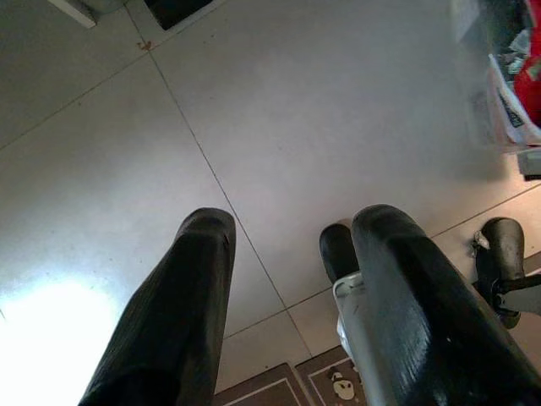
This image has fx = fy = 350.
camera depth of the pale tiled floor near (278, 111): 26 inches
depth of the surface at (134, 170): 28 inches
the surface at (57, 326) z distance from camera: 30 inches
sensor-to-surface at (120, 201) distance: 28 inches
